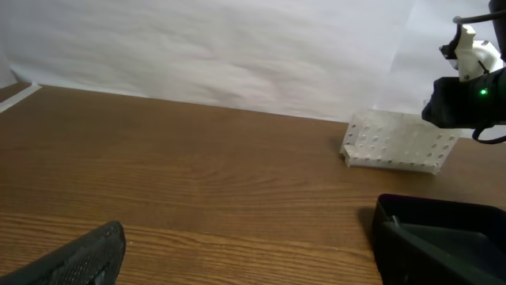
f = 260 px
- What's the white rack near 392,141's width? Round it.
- 10 cm
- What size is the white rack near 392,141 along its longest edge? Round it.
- 19 cm
